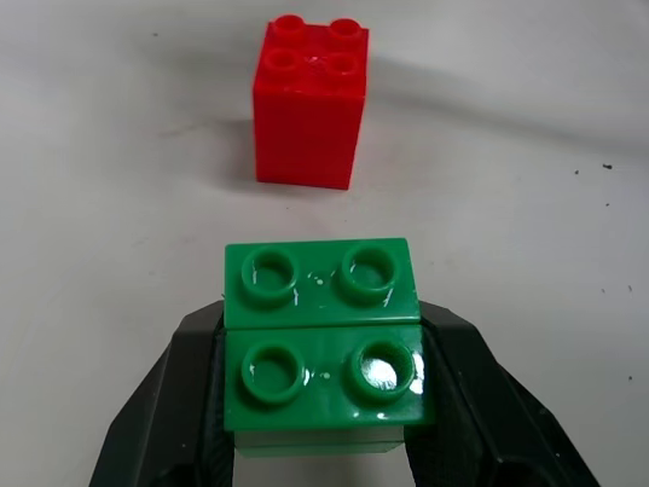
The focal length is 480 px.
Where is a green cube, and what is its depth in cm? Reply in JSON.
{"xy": [320, 348], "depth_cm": 7.6}
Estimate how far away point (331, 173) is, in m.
0.140
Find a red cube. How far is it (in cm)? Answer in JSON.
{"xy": [311, 103], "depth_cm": 12.0}
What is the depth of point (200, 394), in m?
0.065
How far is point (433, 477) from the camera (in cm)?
7.4
